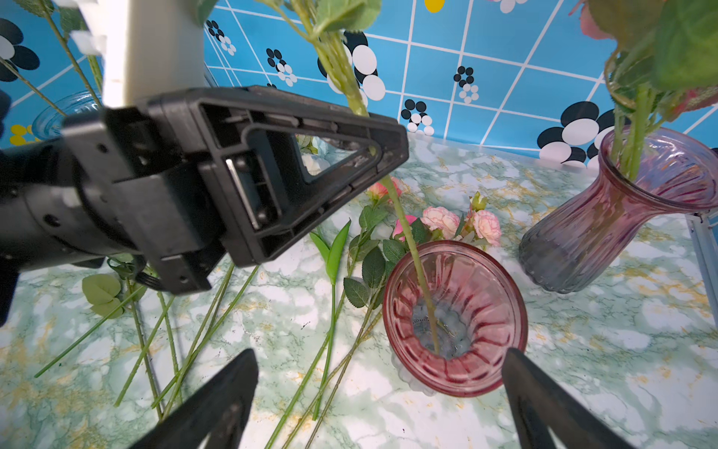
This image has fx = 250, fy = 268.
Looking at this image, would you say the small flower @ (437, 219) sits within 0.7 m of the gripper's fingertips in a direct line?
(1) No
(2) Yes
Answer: 2
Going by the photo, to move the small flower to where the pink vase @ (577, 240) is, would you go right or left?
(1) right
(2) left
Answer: 1
